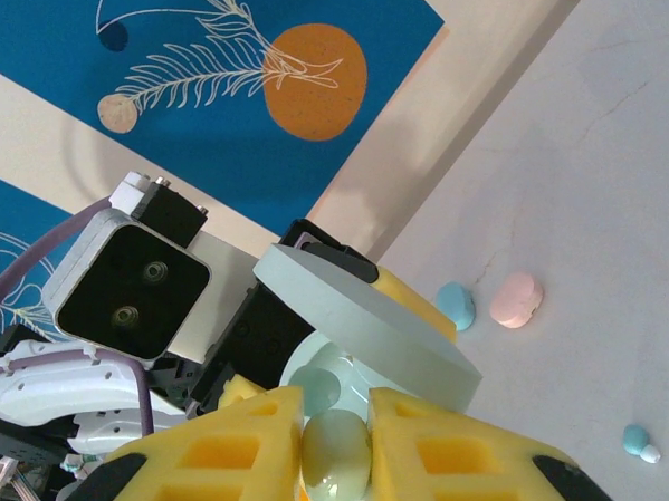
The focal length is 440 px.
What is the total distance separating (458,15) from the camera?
2.152 ft

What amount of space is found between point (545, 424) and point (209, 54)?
22.95 inches

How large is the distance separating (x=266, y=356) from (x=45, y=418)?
0.967 feet

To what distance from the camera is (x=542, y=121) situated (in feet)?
1.908

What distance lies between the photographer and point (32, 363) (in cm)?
35.5

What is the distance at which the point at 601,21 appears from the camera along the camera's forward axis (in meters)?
0.582

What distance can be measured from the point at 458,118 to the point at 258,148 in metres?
0.334

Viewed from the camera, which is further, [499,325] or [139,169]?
[139,169]

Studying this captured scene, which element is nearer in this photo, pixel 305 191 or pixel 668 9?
pixel 668 9

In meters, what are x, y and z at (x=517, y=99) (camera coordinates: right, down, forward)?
(0.269, -0.221, 0.641)

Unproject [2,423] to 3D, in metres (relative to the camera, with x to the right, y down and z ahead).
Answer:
(-0.283, 0.148, 0.367)

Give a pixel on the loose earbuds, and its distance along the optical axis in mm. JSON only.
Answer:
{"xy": [636, 439], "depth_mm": 328}

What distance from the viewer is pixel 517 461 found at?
0.203 ft

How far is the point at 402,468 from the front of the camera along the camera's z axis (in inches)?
2.38

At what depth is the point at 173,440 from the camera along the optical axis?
0.067 metres

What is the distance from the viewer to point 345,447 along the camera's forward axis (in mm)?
84

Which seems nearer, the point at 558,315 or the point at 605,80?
the point at 558,315

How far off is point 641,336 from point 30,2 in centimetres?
72.9
